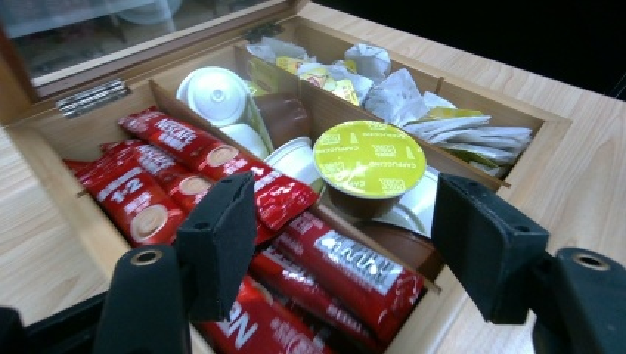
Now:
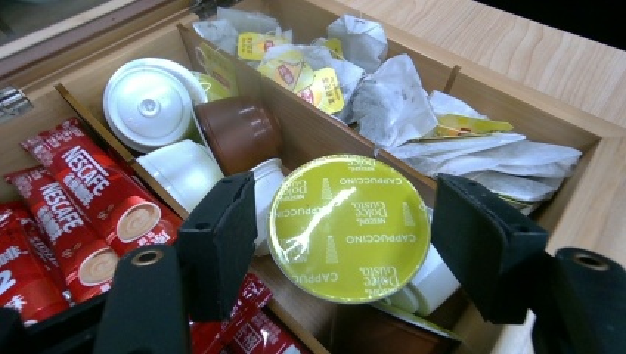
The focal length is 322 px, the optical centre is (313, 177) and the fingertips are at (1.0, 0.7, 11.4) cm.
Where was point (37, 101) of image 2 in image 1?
[135, 89]
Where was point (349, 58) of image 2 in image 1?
[361, 73]
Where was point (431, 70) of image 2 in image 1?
[423, 80]
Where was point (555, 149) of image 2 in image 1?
[513, 128]
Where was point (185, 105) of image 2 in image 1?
[241, 98]
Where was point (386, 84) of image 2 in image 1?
[390, 90]
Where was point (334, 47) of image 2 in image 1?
[350, 66]
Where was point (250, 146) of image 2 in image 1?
[291, 125]
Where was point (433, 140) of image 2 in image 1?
[426, 121]
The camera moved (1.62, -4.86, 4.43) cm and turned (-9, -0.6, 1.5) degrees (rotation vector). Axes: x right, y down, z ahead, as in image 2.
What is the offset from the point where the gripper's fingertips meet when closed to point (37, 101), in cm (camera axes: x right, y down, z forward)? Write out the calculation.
In image 1: (135, 89)
Lens distortion: small
With the camera's turn undone = (135, 89) rotated by (9, 0.6, -1.5) degrees = (126, 37)
Disparity in x = 126 - 37 = 89 px
Pixels from centre = 126 - 313 = -187 px
Depth = (focal length · move right - pixels from centre · move ahead) / disparity = (322 · 1.62 - (-187) · 4.43) / 89 = (521.64 - (-828.41)) / 89 = 1350.05 / 89 = 15.2 cm
Right of the camera ≈ -13.2 cm
Down from the camera ≈ -3.7 cm
From the fingertips = (right, down, depth) - fingertips = (-13.2, -3.7, 15.2) - (1.0, 0.7, 11.4) = (-14.2, -4.4, 3.8) cm
Would closing now pinch that exact spot? no
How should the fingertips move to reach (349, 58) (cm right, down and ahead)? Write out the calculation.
In image 1: (361, 73)
Lens distortion: small
With the camera's turn undone = (361, 73) rotated by (9, 0.6, -1.5) degrees = (364, 12)
Disparity in y = 12 - 58 = -46 px
Pixels from centre = 12 - 177 = -165 px
Depth = (focal length · move down - pixels from centre · move ahead) / disparity = (322 · (-4.86) - (-165) · 4.43) / (-46) = (-1564.92 - (-730.95)) / (-46) = -833.97 / (-46) = 18.1 cm
Right of the camera = (x - centre x) · depth / focal length = (349 - 313) · 18.1 / 322 = 2.0 cm
Down from the camera = (y - centre y) · depth / focal length = (58 - 177) · 18.1 / 322 = -6.7 cm
From the fingertips = (right, down, depth) - fingertips = (2.0, -6.7, 18.1) - (1.0, 0.7, 11.4) = (1.0, -7.4, 6.7) cm
Would closing now pinch that exact spot? no
